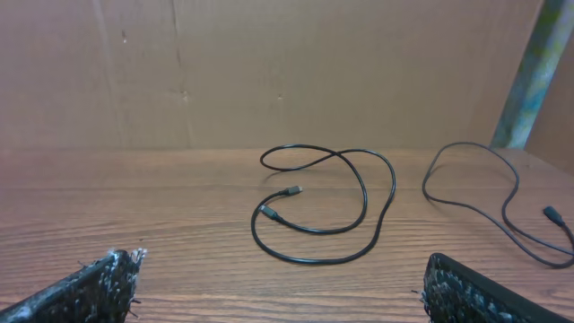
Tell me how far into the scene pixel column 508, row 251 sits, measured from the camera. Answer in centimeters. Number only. 35.9
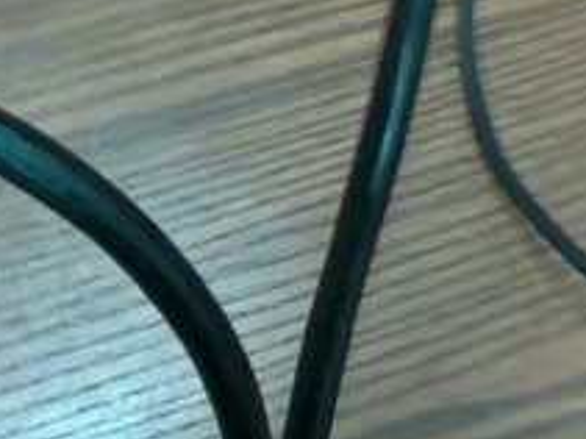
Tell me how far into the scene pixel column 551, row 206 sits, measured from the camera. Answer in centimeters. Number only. 21.6
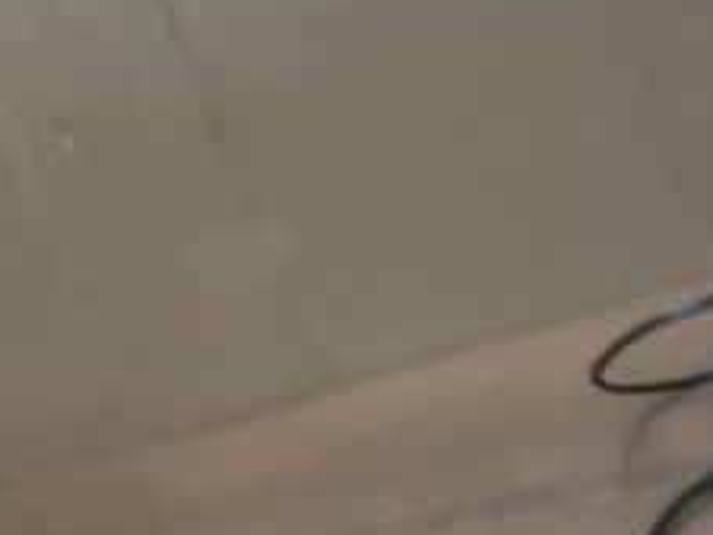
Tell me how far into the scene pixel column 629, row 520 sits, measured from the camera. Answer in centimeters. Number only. 48.3
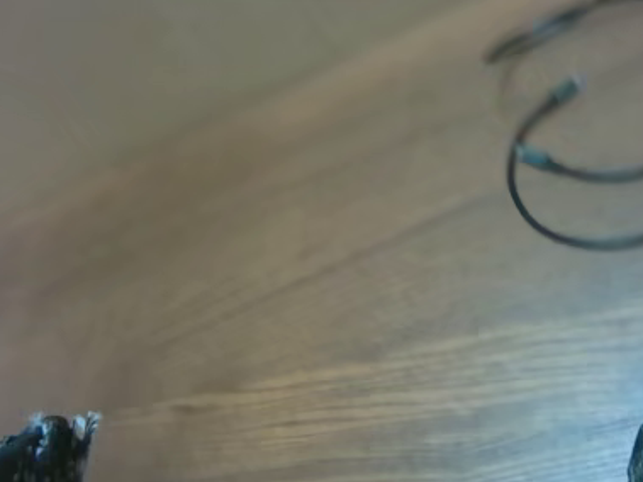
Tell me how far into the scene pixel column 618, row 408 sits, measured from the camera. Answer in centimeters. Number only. 32.1
